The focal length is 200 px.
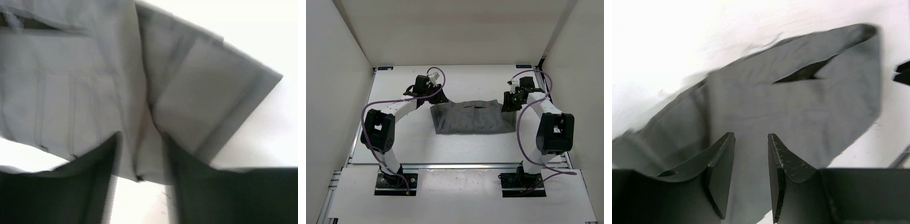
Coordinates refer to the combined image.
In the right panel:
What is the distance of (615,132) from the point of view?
18.4cm

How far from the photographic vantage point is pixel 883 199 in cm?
3.1

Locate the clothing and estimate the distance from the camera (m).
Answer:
[802,108], 0.317 m

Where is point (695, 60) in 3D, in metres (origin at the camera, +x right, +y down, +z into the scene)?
(-0.073, -0.057, 0.219)

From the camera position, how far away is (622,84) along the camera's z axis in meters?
0.184

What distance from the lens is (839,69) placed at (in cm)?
35.9

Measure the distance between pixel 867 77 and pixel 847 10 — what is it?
14.2 centimetres

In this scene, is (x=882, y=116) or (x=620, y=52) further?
(x=882, y=116)

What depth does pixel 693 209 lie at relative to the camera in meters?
0.059

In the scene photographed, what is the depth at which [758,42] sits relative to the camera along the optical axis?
0.262 meters

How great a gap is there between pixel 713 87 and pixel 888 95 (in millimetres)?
436

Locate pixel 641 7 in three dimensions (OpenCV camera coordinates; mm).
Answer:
(-114, -100, 187)

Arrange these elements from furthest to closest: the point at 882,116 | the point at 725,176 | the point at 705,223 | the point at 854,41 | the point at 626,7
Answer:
the point at 882,116 > the point at 854,41 > the point at 626,7 > the point at 725,176 > the point at 705,223

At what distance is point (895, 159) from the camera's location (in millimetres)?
529

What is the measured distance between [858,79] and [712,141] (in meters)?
0.317

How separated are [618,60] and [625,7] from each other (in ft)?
0.160

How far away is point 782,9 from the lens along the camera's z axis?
0.279 meters

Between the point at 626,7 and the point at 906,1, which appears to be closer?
the point at 626,7
